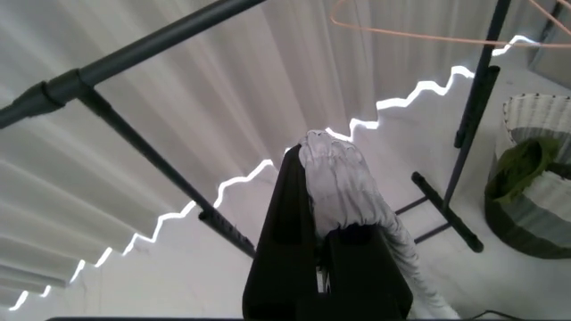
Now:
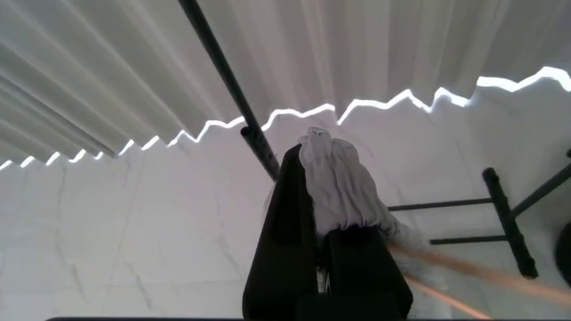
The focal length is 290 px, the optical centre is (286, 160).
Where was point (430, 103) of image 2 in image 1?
[349, 134]
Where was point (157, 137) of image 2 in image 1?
[110, 249]
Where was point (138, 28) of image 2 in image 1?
[67, 151]
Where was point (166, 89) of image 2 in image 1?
[108, 198]
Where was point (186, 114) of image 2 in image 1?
[135, 217]
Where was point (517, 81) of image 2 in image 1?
[405, 97]
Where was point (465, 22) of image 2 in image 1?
[348, 68]
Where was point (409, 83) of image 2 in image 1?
[325, 121]
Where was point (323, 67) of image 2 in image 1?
[250, 133]
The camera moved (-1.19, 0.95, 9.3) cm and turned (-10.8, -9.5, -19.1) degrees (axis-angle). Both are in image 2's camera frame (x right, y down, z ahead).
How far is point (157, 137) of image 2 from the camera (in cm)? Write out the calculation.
Same point in image 1: (110, 249)
Lens distortion: small
Without the rotation = (110, 249) rotated by (10.8, 9.5, 19.1) degrees = (164, 140)
Parallax in x = 164 - 157 = 7 px, too small to triangulate
Depth by eye: about 166.1 cm
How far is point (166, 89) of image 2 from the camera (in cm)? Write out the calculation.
Same point in image 1: (108, 198)
Lens distortion: small
Without the rotation = (108, 198) rotated by (10.8, 9.5, 19.1) degrees = (173, 95)
Parallax in x = 173 - 166 = 7 px, too small to triangulate
Depth by eye: about 135.9 cm
